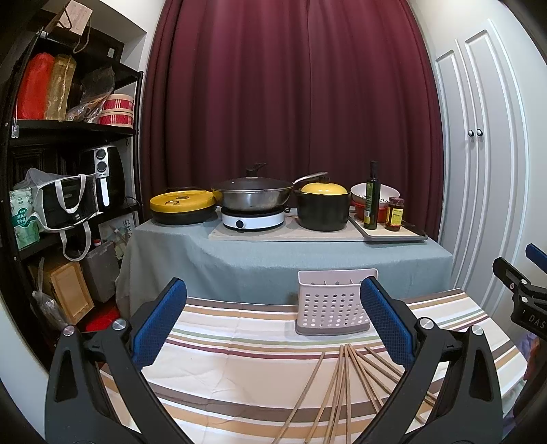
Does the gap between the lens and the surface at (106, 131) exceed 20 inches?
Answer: Yep.
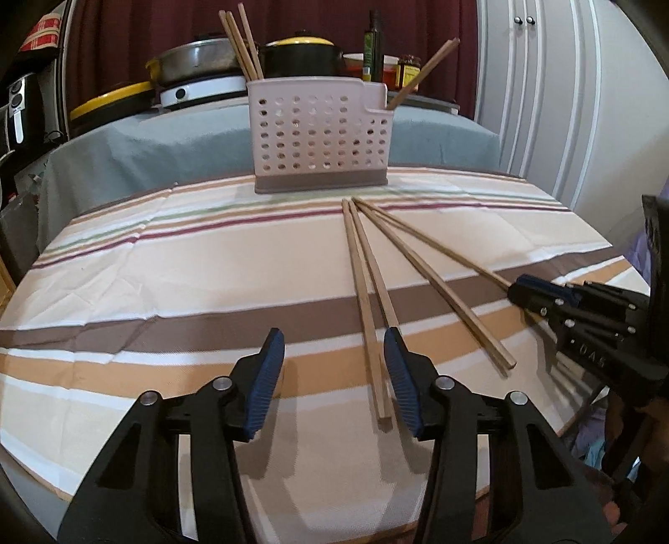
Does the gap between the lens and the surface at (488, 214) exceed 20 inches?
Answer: Nope.
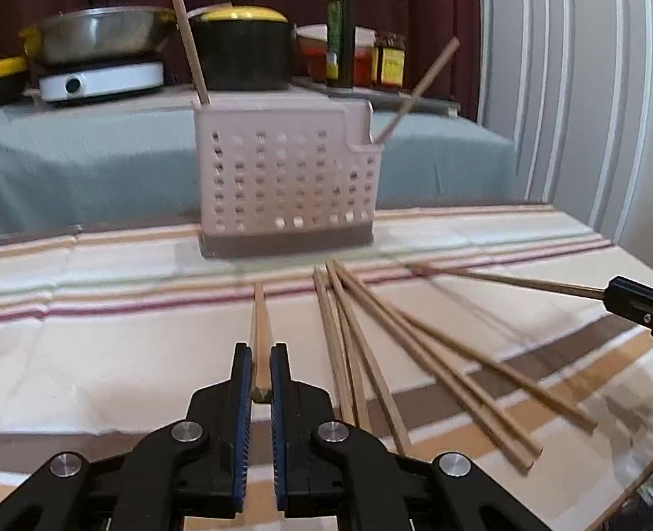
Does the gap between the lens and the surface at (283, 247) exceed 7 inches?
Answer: Yep.
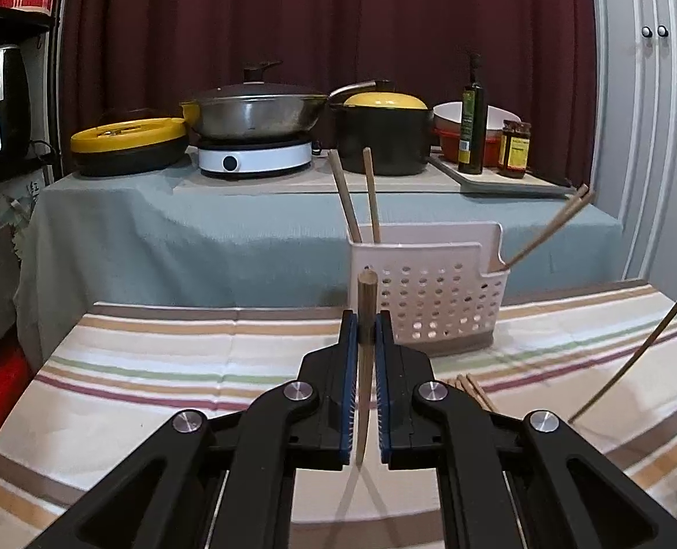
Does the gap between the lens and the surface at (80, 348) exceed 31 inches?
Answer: Nope.
